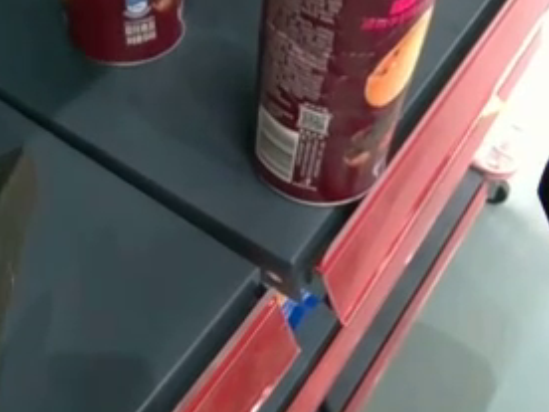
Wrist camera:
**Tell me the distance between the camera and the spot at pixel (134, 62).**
Estimated at 13.7 inches.

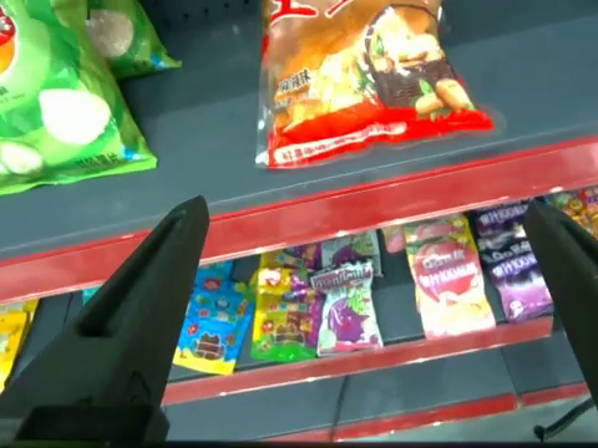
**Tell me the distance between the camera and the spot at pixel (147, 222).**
Estimated at 13.1 inches.

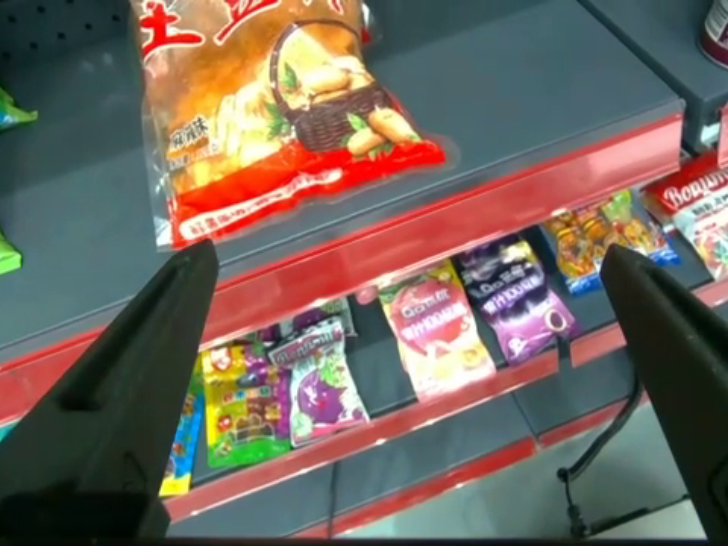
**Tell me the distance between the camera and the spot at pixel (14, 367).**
Estimated at 11.5 inches.

